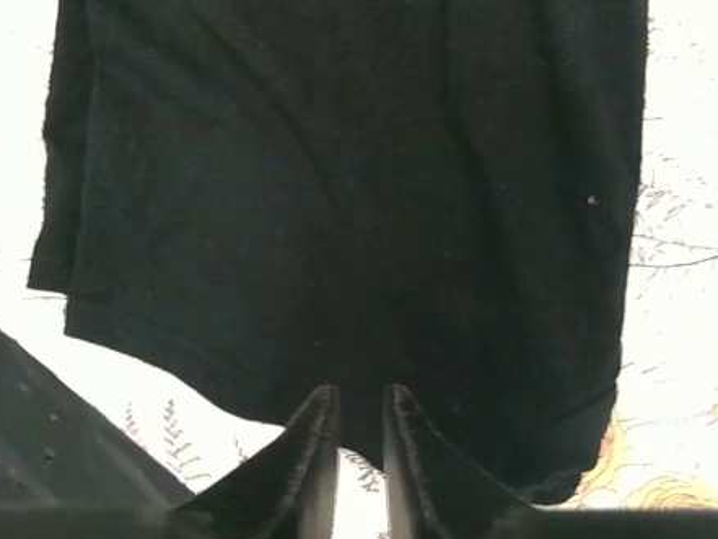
does the spot at pixel (223,466) sit further than 50 centimetres away from the lens
Answer yes or no.

No

does the spot at pixel (144,142) sit further than 11 centimetres away from the lens
Answer yes or no.

Yes

does the spot at pixel (163,139) sit further than 9 centimetres away from the lens
Answer yes or no.

Yes

does the spot at pixel (181,344) sit further than 10 centimetres away from the lens
Answer yes or no.

Yes

does the spot at pixel (39,344) sit further than 60 centimetres away from the lens
Answer yes or no.

No

does the spot at pixel (518,57) sit further than 10 centimetres away from the lens
Answer yes or no.

Yes

Find the distance between the spot at pixel (274,83) and the camera. Answer in centimeters. Roughly is fine.

19 centimetres

